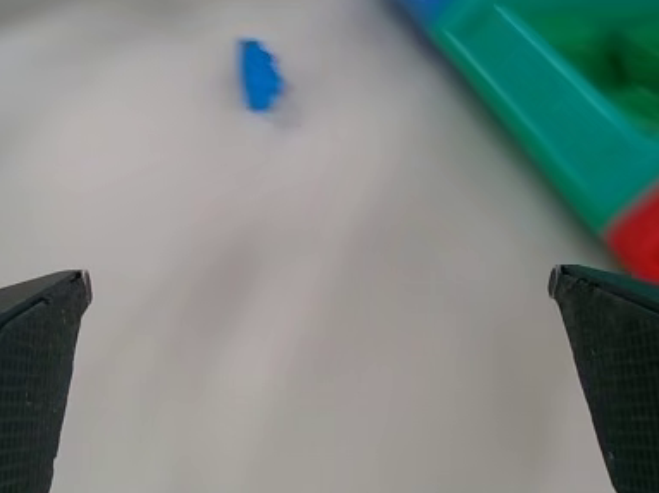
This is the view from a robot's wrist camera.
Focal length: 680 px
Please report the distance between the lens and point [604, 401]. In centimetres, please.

Looks like 9.1 centimetres.

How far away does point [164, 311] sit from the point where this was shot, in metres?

Its depth is about 0.211 metres.

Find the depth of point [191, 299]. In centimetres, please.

21.4 centimetres or so.

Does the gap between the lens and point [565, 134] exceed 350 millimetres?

nope

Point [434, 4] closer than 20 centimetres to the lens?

nope

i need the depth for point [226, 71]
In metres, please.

0.303 metres, roughly.

